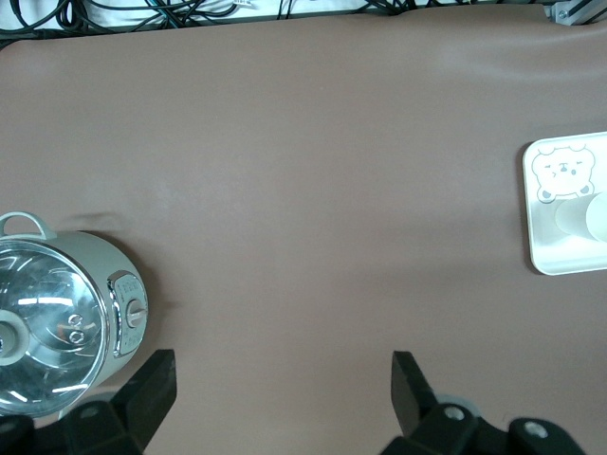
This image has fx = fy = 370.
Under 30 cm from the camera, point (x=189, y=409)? No
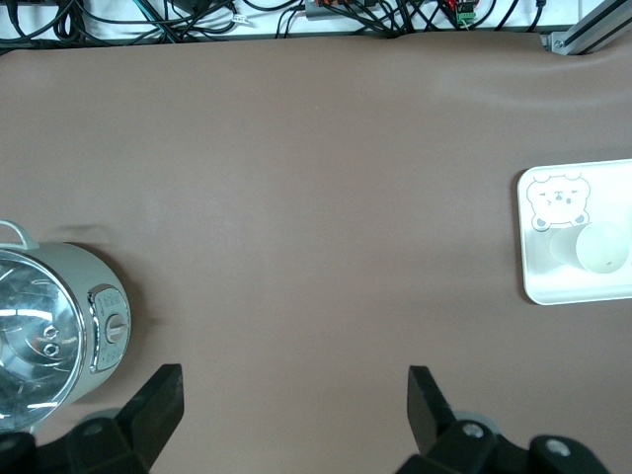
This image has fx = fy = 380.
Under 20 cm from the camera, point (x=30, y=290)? No
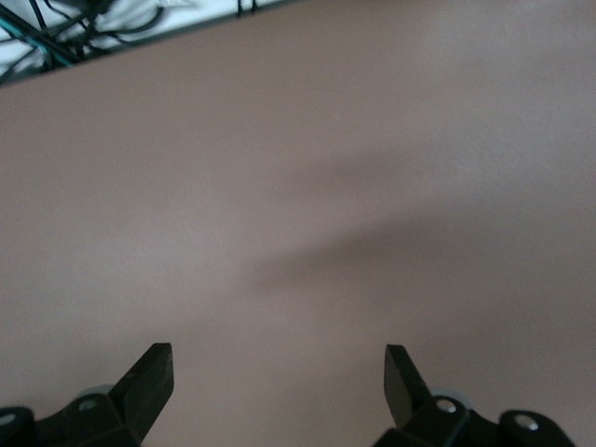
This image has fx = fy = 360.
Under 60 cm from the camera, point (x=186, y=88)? Yes
